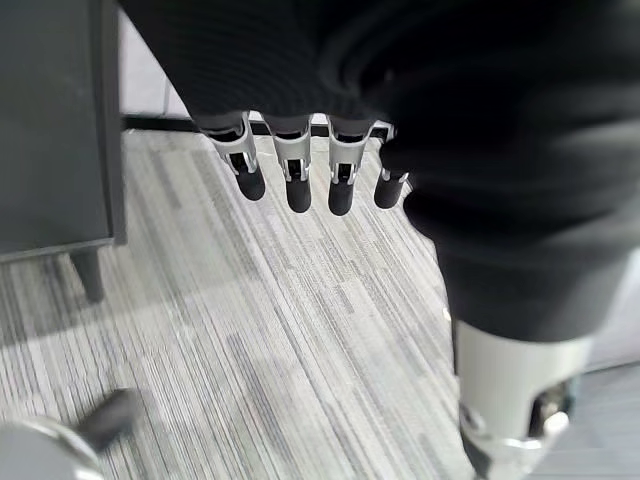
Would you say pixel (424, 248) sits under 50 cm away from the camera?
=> No
